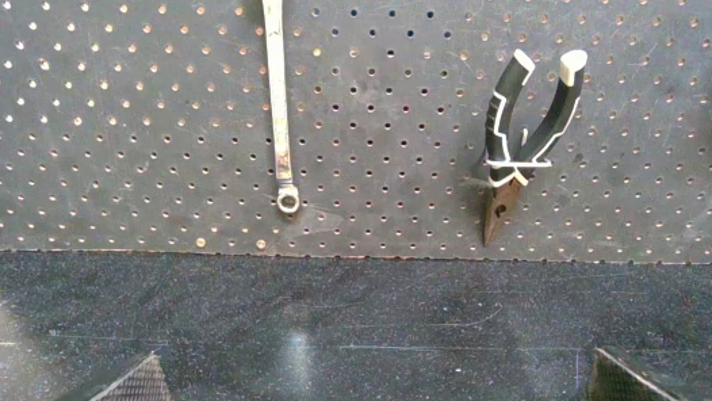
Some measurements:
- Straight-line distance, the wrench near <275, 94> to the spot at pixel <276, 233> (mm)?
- roughly 118 mm
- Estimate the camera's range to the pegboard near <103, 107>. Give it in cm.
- 33.3 cm, roughly.
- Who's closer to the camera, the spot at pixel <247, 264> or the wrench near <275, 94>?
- The wrench near <275, 94> is nearer the lens.
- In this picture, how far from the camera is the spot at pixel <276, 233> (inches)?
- Estimated at 14.8 in.
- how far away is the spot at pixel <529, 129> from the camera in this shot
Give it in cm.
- Looks like 33.1 cm.
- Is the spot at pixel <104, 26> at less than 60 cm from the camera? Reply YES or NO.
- YES
